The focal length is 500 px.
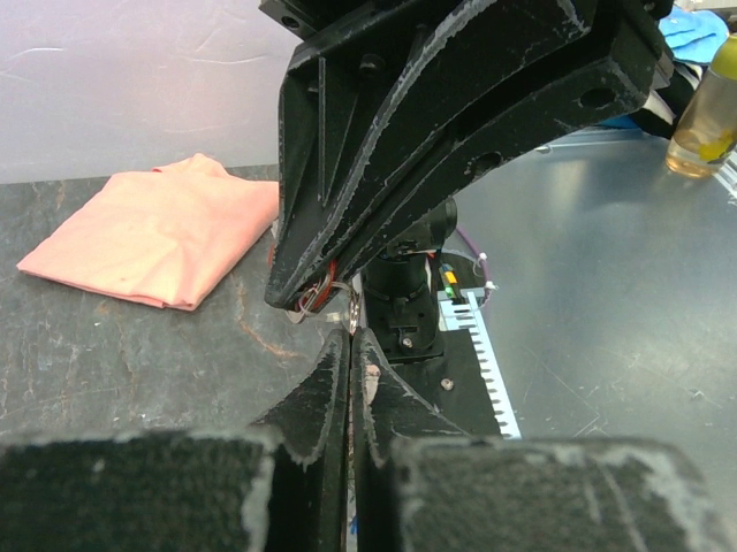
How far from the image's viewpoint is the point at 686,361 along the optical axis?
474mm

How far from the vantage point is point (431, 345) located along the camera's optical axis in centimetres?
47.8

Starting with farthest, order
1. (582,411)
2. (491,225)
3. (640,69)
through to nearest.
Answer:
(491,225) → (582,411) → (640,69)

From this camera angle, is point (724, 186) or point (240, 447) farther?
point (724, 186)

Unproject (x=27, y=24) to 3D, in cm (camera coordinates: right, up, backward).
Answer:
(-41.7, 30.7, -59.2)

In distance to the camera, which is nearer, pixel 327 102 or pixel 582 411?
pixel 327 102

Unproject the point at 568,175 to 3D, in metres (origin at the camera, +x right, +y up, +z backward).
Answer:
(0.274, 0.139, -0.688)

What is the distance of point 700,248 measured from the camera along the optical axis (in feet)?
1.915

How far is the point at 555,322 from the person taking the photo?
50.8 centimetres

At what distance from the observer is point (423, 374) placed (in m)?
0.463

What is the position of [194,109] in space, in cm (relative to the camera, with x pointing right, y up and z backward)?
(-24.5, 23.4, -69.2)

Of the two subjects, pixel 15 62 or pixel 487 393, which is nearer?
pixel 487 393

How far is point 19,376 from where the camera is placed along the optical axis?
466 mm

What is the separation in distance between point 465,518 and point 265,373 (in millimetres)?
458

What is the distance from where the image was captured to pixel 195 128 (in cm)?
71.0

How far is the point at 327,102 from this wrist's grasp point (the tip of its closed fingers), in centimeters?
7.2

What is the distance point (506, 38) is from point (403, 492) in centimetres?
10.0

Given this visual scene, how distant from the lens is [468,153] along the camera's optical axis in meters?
0.135

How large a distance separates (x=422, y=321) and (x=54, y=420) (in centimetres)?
35.0

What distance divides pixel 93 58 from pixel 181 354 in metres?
0.421

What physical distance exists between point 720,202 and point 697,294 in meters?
0.188

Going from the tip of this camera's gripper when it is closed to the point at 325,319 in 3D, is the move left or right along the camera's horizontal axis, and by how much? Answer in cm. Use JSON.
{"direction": "left", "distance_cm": 4.0}

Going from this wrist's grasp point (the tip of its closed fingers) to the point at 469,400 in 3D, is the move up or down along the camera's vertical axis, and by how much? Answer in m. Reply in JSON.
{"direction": "down", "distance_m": 0.092}

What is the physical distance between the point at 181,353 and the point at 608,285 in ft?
1.487

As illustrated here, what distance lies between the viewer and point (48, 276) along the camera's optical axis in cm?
53.6

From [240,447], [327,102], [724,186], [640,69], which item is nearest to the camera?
[240,447]

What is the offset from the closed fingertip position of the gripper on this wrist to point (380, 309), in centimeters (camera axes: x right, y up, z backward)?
(1.7, -1.5, -35.6)
